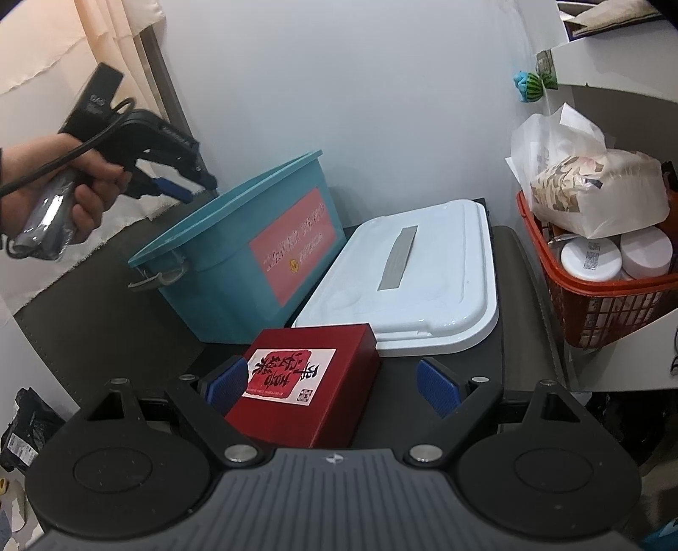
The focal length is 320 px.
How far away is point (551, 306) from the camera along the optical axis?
285 millimetres

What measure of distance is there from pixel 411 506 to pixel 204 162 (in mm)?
681

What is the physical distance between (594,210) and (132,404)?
0.837 ft

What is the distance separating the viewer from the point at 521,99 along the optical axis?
298 mm

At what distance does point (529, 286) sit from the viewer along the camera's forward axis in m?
0.323

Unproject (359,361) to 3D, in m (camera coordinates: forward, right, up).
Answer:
(0.216, 0.017, -0.052)

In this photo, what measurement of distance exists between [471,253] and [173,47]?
26.03 inches

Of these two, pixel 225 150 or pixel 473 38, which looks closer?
pixel 473 38

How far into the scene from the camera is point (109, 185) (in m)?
0.208

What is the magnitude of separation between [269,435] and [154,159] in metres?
0.255

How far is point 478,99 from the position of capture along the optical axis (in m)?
0.348

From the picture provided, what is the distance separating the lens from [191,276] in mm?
300

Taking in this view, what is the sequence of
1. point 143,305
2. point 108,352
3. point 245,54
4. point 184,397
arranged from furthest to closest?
1. point 245,54
2. point 143,305
3. point 108,352
4. point 184,397

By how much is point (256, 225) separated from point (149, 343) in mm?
216

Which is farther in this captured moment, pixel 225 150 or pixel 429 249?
pixel 225 150

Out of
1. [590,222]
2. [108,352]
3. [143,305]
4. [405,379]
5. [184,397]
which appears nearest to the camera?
[184,397]

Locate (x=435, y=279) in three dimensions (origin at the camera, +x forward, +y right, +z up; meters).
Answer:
(0.281, 0.092, 0.008)

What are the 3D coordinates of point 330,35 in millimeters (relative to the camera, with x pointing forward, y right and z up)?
(361, -7, 377)

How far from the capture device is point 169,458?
0.163 ft

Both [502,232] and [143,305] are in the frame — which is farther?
[502,232]

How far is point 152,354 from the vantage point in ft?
1.163

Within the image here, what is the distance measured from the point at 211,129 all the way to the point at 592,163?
61.1cm

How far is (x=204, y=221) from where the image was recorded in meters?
0.254
